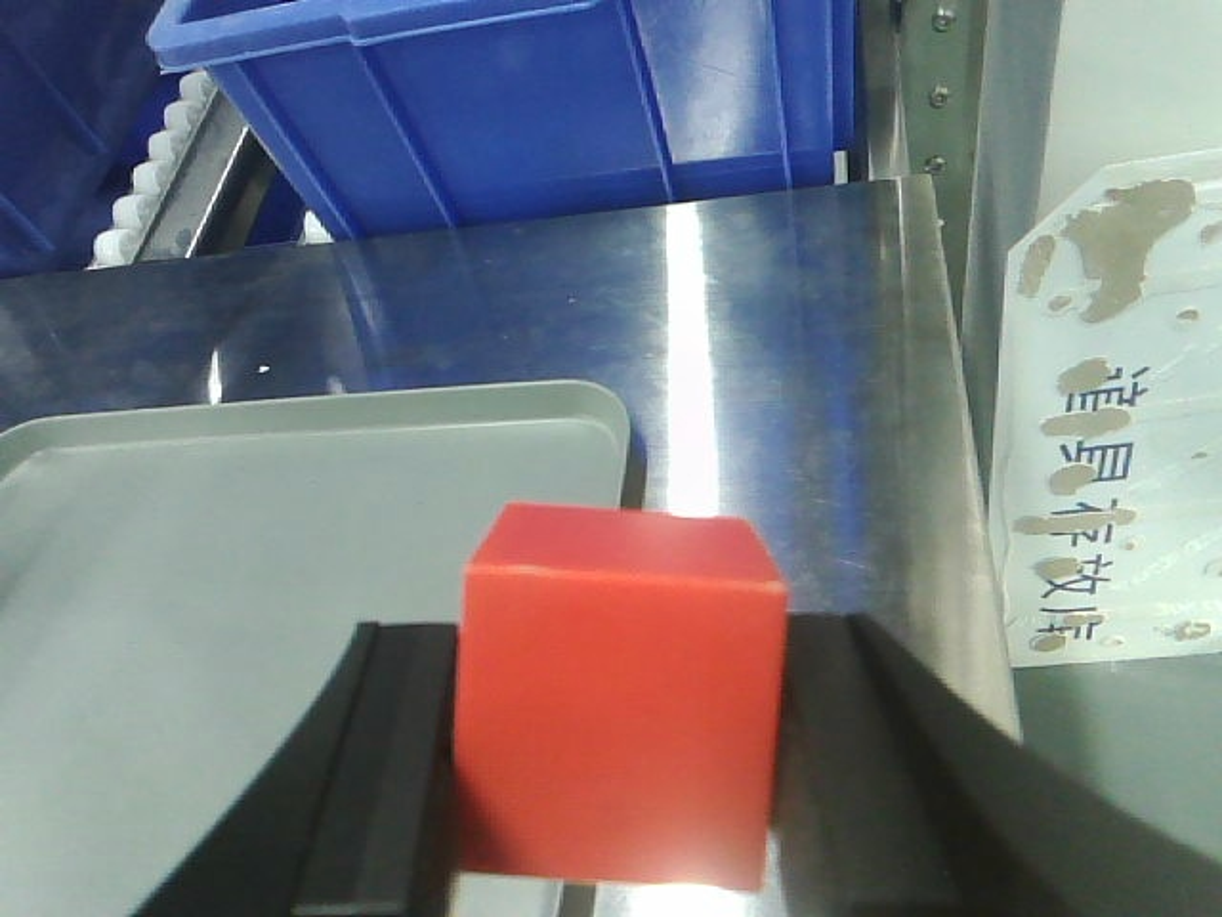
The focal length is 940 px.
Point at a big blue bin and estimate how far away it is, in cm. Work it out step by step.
Location: (409, 113)
Endpoints: (249, 118), (850, 118)
Span in the image = 850 - 249 = 601 px
Real span: about 32.5 cm
Depth = focal length * real span / span in the image = 940 * 32.5 / 601 = 50.8 cm
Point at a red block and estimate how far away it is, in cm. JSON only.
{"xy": [621, 639], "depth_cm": 9.6}
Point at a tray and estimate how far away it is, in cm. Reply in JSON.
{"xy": [197, 554], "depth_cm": 41.5}
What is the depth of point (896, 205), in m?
0.463
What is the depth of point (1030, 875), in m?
0.070
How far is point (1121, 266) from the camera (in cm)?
74.4
